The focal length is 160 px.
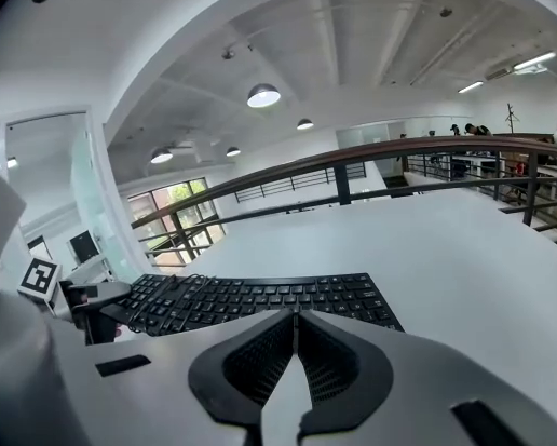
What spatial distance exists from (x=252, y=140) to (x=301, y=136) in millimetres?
1583

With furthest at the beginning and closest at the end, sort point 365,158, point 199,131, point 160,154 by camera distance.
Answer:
point 199,131 > point 160,154 > point 365,158

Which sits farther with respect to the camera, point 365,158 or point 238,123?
point 238,123

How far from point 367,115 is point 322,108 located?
1.335 metres

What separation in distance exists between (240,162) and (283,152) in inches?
59.79

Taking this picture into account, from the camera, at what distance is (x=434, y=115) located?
310.0 centimetres

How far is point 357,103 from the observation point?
3.725 m

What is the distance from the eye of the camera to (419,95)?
298.0 cm

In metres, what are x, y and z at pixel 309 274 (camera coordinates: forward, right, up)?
(0.277, 0.053, -0.092)

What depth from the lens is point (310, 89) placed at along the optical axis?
3639mm

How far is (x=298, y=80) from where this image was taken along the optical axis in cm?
318.1

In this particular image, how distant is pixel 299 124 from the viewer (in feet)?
12.618

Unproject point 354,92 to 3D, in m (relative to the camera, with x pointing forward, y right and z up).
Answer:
(3.565, 1.999, 3.686)

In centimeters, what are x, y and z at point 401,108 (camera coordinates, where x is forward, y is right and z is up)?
(339.9, 341.9, 339.4)

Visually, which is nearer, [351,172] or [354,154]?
[354,154]

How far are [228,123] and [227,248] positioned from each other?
190.74 inches

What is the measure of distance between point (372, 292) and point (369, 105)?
17.961 ft

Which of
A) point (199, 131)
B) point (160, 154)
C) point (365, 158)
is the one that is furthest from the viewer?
point (199, 131)

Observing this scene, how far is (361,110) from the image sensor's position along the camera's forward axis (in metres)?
3.813

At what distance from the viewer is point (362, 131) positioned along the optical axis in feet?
13.978

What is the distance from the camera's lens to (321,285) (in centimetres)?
21.7

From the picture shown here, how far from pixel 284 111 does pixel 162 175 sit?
12.036ft
